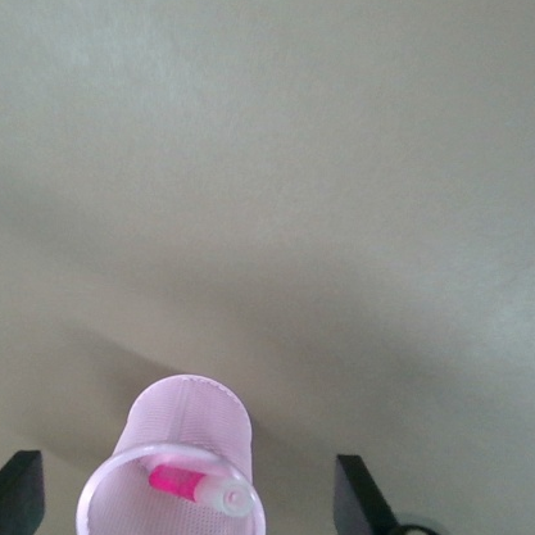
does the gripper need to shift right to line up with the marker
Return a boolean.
False
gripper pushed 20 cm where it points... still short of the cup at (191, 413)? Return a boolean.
False
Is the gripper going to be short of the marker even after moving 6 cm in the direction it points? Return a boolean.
True
